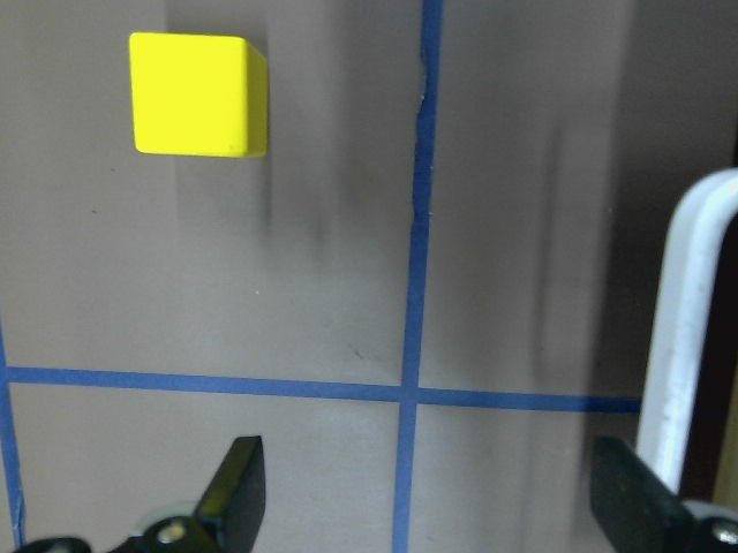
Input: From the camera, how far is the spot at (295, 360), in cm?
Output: 31.2
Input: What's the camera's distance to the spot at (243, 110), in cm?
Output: 22.9
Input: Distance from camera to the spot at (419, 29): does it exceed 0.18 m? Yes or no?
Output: yes
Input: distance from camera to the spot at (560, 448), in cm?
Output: 32.8
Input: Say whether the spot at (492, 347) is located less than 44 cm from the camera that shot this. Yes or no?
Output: yes
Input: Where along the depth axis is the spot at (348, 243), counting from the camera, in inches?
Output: 11.6
